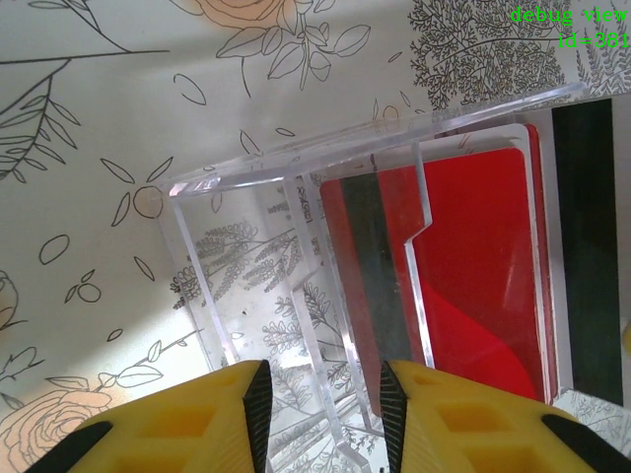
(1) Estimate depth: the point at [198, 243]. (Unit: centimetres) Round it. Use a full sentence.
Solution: The z-distance from the camera to the point at [198, 243] is 11 cm.
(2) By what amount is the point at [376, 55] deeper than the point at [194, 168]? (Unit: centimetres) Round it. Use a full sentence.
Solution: The depth of the point at [376, 55] exceeds that of the point at [194, 168] by 4 cm.
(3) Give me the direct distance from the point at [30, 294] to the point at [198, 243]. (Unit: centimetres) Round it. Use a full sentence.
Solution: Between the point at [30, 294] and the point at [198, 243], the distance is 4 cm.
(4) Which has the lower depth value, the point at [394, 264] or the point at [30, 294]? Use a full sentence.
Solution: Of the two, the point at [394, 264] and the point at [30, 294], the one nearest the camera is the point at [30, 294].
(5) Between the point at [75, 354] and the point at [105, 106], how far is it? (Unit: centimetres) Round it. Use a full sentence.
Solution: The point at [105, 106] and the point at [75, 354] are 6 cm apart.
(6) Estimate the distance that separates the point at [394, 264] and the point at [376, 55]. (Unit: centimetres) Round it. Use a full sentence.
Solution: The real-world distance between the point at [394, 264] and the point at [376, 55] is approximately 8 cm.
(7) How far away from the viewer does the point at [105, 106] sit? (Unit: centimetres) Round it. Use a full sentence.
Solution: The point at [105, 106] appears at a camera distance of 10 cm.
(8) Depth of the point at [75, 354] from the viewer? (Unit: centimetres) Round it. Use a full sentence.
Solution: The depth of the point at [75, 354] is 10 cm.
